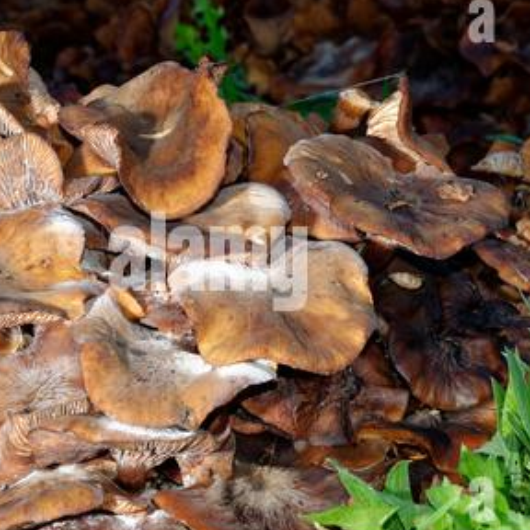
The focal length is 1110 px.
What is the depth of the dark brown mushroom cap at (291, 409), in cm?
247.7
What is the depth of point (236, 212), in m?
2.54
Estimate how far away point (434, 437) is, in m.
2.48
